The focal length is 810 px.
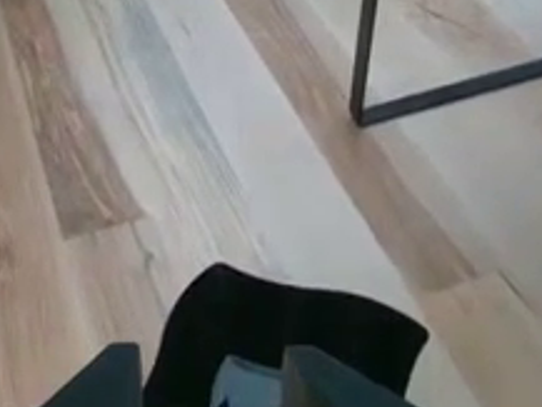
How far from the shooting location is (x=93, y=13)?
0.492m

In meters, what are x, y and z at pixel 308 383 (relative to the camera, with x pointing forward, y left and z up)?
(0.094, -0.004, -0.021)

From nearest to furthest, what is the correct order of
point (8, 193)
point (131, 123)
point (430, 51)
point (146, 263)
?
point (146, 263), point (8, 193), point (131, 123), point (430, 51)

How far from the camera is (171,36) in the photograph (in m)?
0.473

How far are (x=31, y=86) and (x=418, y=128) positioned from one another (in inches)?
8.21

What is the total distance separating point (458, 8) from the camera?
0.483 metres

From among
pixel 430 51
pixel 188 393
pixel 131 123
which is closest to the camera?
pixel 188 393

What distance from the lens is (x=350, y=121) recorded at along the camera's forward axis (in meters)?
0.421

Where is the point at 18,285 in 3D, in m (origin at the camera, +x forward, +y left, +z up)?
(0.347, 0.112, -0.036)

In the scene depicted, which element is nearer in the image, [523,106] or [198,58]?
[523,106]

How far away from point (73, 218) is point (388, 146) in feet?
0.508

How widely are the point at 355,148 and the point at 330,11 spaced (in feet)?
0.381

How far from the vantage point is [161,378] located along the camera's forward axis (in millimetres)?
280

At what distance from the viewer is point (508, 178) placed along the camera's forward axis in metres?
0.391

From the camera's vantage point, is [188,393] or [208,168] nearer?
[188,393]

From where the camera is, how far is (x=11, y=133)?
16.45 inches

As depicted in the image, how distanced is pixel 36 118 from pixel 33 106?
11 mm

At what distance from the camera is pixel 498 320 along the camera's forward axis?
33.7cm

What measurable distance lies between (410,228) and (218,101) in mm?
126

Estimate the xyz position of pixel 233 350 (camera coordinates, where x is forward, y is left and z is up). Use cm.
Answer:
(31.7, 1.5, -5.7)

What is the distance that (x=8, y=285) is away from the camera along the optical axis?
34.7 cm

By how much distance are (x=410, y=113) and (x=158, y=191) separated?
13.2 cm

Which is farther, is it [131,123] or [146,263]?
[131,123]
